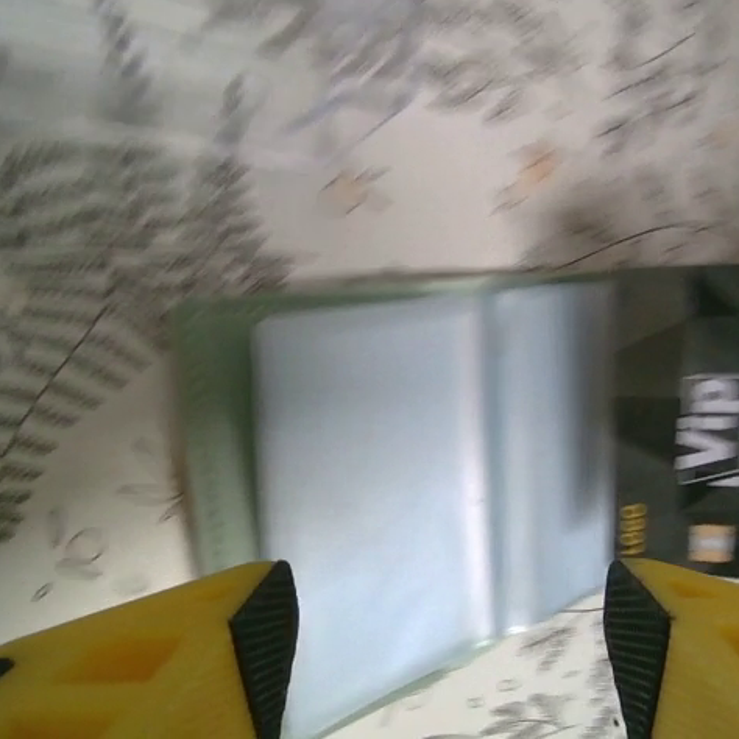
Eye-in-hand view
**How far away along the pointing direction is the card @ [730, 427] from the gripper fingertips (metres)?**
About 0.061 meters along the axis.

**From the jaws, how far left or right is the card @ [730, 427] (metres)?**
Estimate: 0.072 meters to the right.

